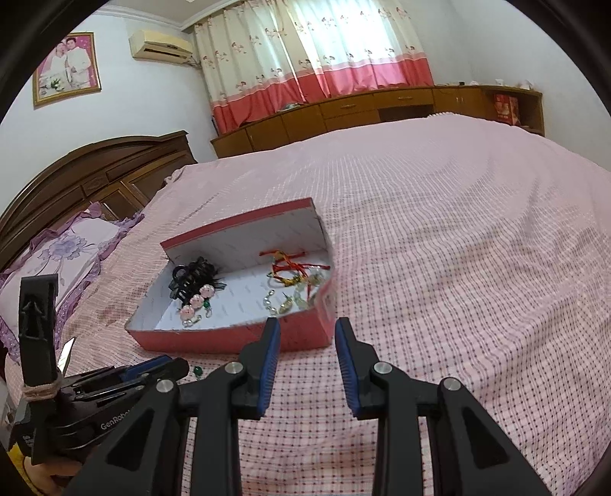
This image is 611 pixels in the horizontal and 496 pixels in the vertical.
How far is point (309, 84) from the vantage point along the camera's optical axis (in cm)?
185.9

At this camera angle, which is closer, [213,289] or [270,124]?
[213,289]

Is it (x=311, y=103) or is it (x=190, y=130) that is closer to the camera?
(x=190, y=130)

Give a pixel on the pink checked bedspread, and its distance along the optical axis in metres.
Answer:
(458,248), 0.228 metres

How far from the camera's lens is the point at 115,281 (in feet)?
1.546

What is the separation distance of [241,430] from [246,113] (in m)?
2.578

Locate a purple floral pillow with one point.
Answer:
(57,252)

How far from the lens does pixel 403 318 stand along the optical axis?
199 mm

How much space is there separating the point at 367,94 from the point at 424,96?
0.563 meters

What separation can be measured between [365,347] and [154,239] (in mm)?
751

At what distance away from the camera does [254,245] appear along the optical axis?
13.28 inches

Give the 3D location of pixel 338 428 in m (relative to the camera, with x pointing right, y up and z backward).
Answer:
(0.023, -0.118, -0.138)

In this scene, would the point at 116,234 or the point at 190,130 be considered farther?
the point at 190,130

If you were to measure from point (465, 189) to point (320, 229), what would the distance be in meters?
0.267

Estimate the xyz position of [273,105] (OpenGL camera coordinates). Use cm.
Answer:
(-32.7, 161.2, -196.3)

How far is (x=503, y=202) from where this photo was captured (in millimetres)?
259

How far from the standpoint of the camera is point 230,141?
2.052 m

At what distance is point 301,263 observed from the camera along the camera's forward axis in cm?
32.2

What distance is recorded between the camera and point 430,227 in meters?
0.276
